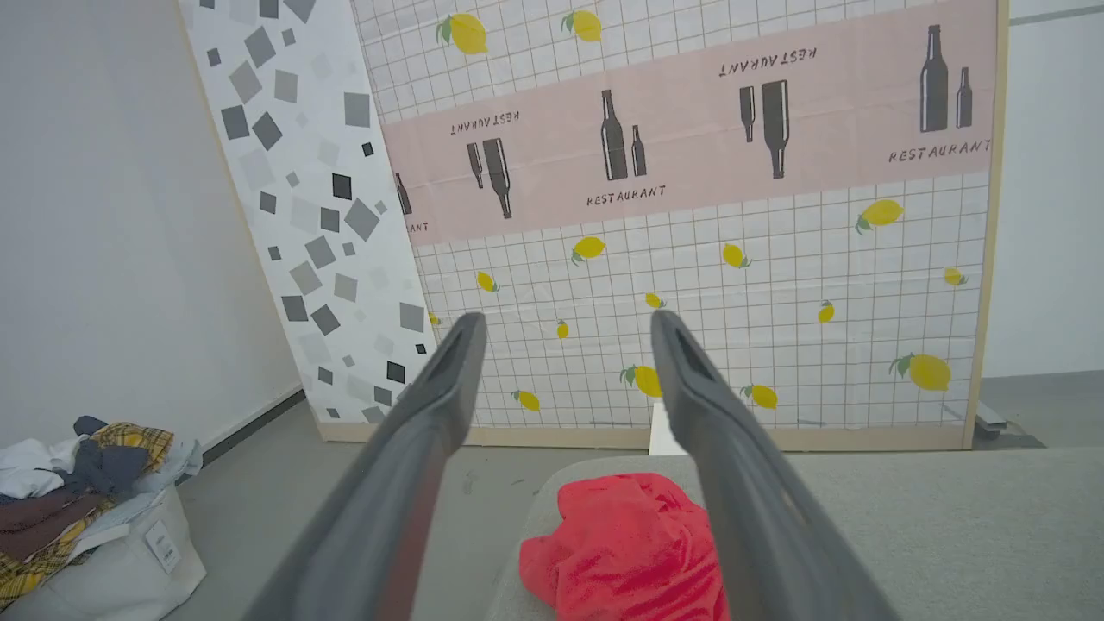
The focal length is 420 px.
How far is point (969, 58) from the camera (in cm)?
68.9
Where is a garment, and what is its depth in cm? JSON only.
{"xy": [623, 566], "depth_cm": 32.4}
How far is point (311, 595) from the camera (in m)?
0.048
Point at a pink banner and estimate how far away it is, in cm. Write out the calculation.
Location: (845, 104)
Edges: (401, 179), (994, 80)
Size in the image = √((994 - 401)² + (179 - 80)²) = 601 px
Physical size ≈ 119.3 cm
Depth = focal length × physical size / size in the image = 420 × 119.3 / 601 = 83.4 cm
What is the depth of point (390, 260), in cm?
110.3
